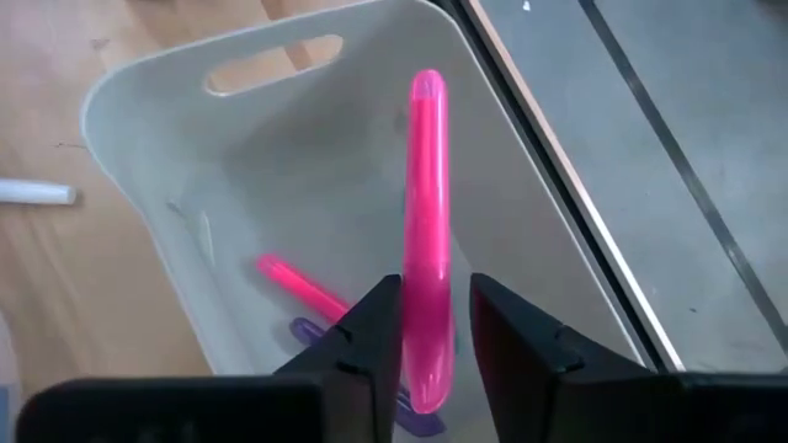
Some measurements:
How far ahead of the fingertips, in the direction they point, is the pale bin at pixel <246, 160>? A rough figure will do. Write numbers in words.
Ten centimetres.

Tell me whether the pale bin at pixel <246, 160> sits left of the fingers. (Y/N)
Y.

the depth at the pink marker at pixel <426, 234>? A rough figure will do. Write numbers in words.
Eleven centimetres.

